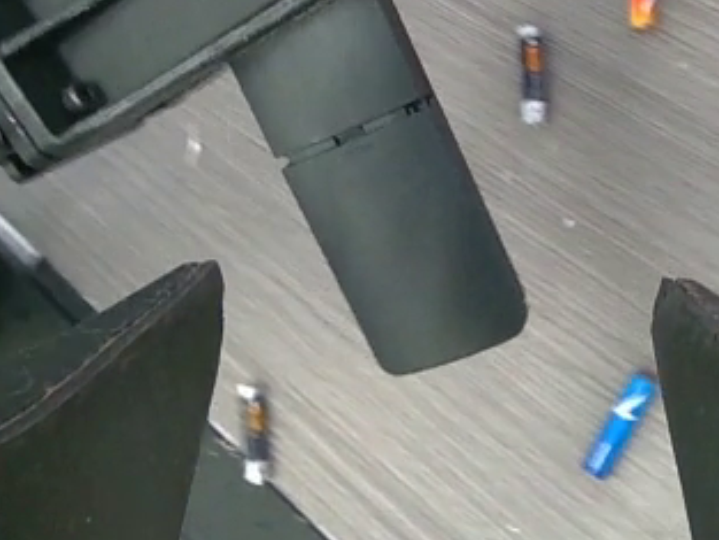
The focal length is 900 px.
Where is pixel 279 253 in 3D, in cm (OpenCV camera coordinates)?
(-3.7, -0.8, 42.9)

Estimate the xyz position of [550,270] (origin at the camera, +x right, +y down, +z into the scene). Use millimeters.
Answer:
(78, 0, 364)

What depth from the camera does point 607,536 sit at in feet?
1.140

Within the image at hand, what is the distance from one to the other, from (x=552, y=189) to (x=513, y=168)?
0.064 feet

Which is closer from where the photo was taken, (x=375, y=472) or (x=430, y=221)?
(x=430, y=221)

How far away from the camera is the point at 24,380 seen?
0.325 ft

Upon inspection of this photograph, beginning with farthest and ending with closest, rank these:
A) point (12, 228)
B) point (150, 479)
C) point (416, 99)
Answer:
point (12, 228) → point (416, 99) → point (150, 479)

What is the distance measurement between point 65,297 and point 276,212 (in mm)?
135

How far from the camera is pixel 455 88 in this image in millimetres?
390

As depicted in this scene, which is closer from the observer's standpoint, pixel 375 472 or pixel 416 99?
pixel 416 99

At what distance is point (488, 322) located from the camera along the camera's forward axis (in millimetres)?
200

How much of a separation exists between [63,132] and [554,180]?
22.5cm

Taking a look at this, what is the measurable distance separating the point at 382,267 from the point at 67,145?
0.232ft

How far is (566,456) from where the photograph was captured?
1.171 ft

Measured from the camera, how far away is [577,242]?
1.178ft

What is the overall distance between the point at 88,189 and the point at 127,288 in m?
0.061

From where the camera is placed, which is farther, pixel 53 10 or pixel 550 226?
pixel 550 226

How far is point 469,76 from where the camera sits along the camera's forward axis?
0.387m

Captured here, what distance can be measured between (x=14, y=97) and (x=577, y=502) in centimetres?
26.0

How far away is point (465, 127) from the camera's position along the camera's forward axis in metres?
0.387

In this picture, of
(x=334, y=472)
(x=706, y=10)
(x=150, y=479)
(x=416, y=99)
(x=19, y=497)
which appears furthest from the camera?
(x=334, y=472)

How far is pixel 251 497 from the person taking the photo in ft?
1.398

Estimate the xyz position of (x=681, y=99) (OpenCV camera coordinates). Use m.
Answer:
(0.127, -0.067, 0.341)
